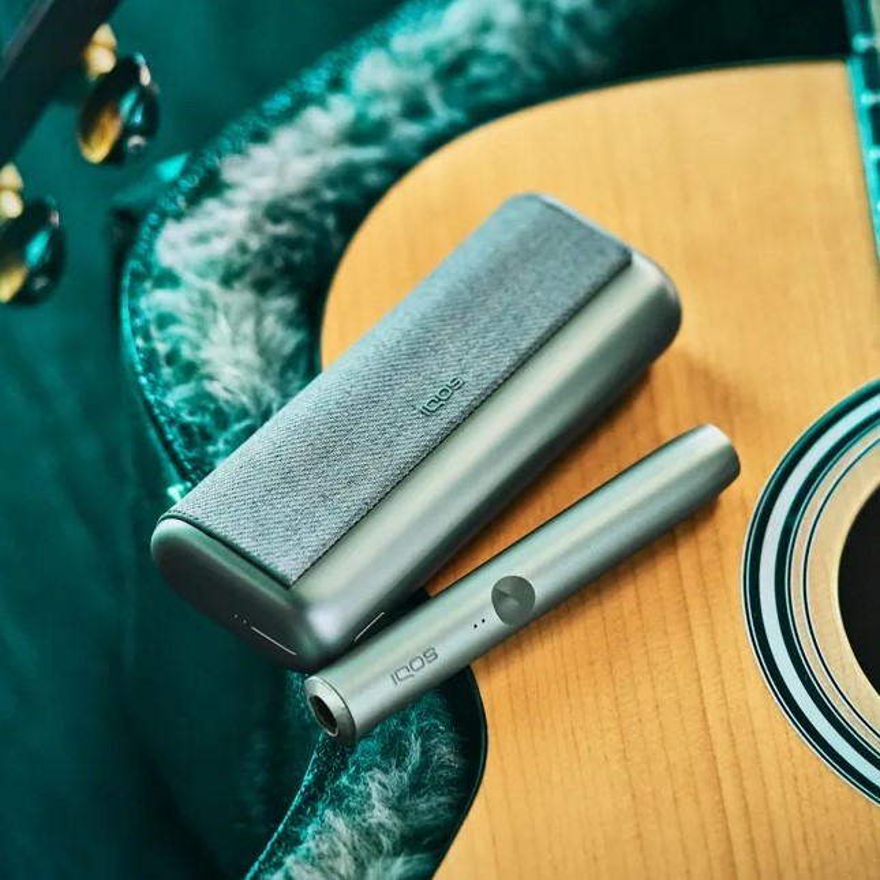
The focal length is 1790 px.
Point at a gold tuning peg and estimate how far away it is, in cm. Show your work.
Location: (115, 104)
Edges: (105, 25), (116, 164)
Size in the image = √((116 − 105)² + (164 − 25)²) = 139 px
True size ≈ 2.9 cm
Distance = focal length × true size / size in the image = 1790 × 2.9 / 139 = 37.3 cm
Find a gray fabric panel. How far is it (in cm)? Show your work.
Location: (403, 379)
Edges: (227, 543), (583, 224)
Size in the image = √((583 − 227)² + (543 − 224)²) = 478 px
True size ≈ 9.3 cm
Distance = focal length × true size / size in the image = 1790 × 9.3 / 478 = 34.8 cm
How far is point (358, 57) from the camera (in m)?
0.416
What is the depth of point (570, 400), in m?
0.351
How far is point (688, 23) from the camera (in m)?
0.441
